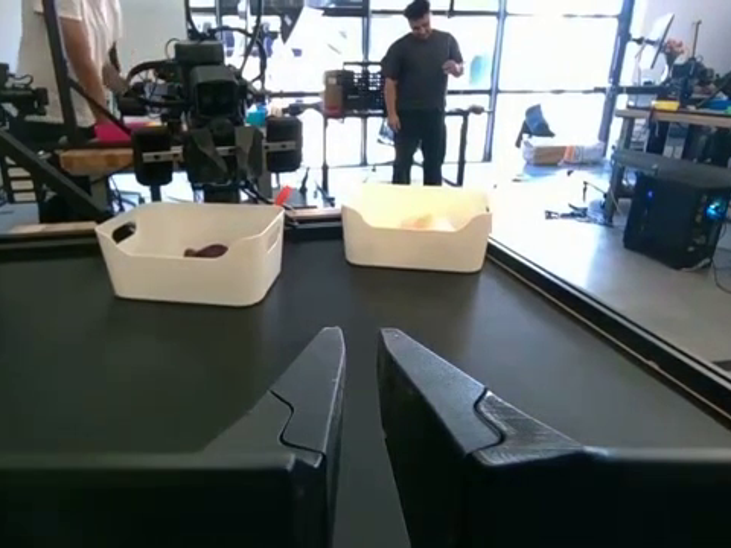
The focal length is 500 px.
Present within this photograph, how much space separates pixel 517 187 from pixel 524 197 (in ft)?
0.491

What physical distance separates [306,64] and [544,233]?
198.1 centimetres

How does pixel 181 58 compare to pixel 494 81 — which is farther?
pixel 494 81

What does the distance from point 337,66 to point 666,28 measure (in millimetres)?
2236

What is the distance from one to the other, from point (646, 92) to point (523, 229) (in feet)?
3.937

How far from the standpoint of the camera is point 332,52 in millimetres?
3296

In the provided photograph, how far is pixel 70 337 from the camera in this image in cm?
47.0

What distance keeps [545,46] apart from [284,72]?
6.755ft

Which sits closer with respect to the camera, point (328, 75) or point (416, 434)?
point (416, 434)

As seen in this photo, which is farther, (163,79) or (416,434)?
(163,79)

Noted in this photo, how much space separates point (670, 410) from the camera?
406 mm

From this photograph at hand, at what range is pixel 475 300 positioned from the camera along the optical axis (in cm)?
58.5

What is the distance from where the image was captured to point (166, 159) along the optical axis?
0.522m

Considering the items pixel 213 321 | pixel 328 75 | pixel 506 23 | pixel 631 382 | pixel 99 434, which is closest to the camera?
pixel 99 434

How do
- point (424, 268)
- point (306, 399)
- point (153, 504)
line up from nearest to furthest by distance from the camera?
point (153, 504)
point (306, 399)
point (424, 268)

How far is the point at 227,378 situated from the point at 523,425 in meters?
0.381

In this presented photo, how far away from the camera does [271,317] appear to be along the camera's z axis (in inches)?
20.82

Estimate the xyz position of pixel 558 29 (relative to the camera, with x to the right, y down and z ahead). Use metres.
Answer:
(1.439, -1.838, 3.846)

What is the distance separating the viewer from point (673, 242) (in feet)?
10.108

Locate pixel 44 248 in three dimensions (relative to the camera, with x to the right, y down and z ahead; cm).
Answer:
(-46.5, -3.7, 68.0)

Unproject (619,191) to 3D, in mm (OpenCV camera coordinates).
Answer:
(1783, -587, 3658)

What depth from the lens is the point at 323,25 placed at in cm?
321.2

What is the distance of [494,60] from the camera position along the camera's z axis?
12.690ft
